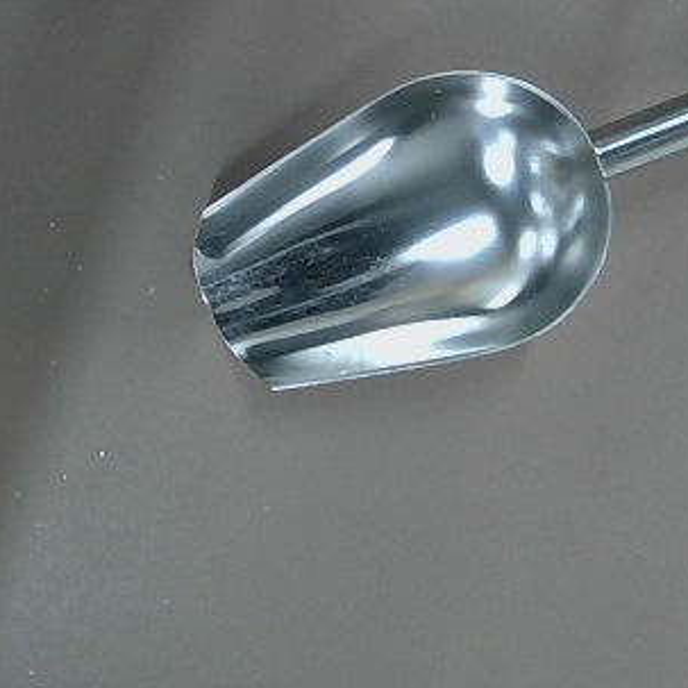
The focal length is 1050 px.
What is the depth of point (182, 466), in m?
0.394
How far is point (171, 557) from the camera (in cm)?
39.5
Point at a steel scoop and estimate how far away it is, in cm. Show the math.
Pixel: (409, 235)
Endpoints: (486, 73), (591, 282)
Apparent span = √((591 − 486)² + (282 − 73)²) = 234 px
Real span ≈ 8.2 cm
Depth = focal length × real span ÷ apparent span = 1050 × 8.2 ÷ 234 = 36.8 cm
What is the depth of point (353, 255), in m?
0.372
